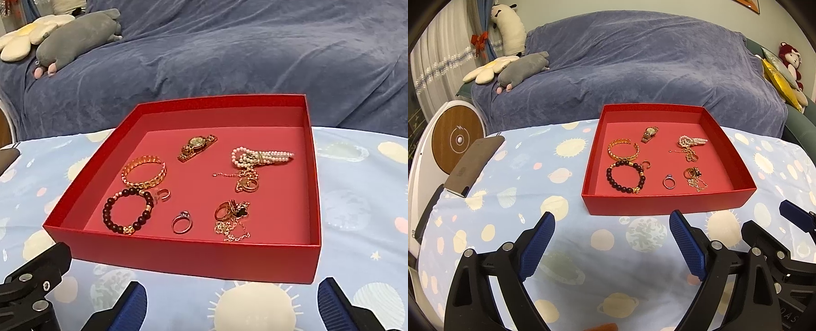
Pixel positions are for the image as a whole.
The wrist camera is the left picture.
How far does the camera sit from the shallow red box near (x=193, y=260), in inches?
7.8in
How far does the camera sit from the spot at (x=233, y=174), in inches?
12.2in
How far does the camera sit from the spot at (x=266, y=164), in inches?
12.4in
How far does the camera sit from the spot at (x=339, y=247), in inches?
8.3in
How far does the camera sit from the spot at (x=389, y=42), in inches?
27.8in
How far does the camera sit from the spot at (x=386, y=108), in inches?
25.6in
